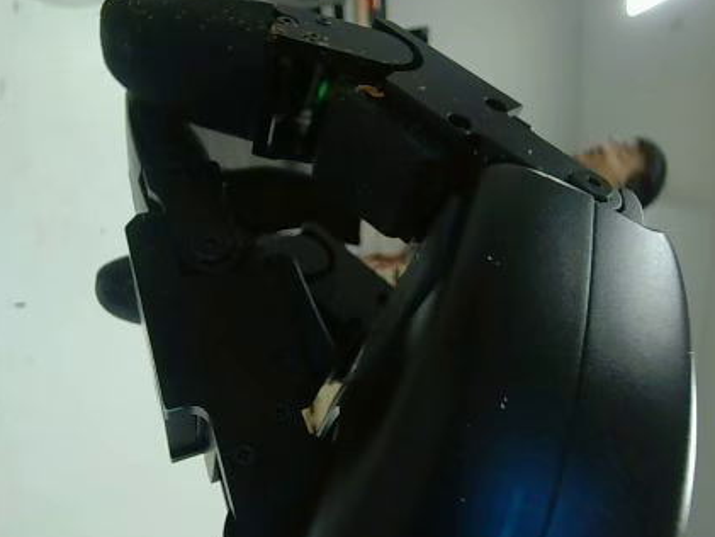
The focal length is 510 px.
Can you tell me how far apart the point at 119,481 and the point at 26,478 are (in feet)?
0.297

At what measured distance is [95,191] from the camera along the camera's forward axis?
13.69 inches

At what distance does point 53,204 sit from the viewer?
306mm

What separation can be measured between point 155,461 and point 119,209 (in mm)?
206

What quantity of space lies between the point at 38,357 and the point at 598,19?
132.27 inches

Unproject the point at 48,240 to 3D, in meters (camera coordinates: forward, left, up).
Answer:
(0.301, 0.189, 0.017)

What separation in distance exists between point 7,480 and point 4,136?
0.189 meters

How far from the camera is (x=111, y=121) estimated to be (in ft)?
1.200

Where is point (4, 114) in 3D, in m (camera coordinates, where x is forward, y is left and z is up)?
(0.273, 0.196, 0.086)

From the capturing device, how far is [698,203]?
261.9 centimetres

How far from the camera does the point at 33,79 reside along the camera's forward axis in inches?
11.61

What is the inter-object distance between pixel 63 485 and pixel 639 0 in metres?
3.298

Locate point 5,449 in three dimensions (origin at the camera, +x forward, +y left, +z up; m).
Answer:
(0.263, 0.191, -0.098)

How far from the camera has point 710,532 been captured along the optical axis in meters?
2.633

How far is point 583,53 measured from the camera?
3006 mm

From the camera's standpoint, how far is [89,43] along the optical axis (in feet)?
1.130

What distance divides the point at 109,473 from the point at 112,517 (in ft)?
0.109

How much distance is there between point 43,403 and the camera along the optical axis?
29.0 cm
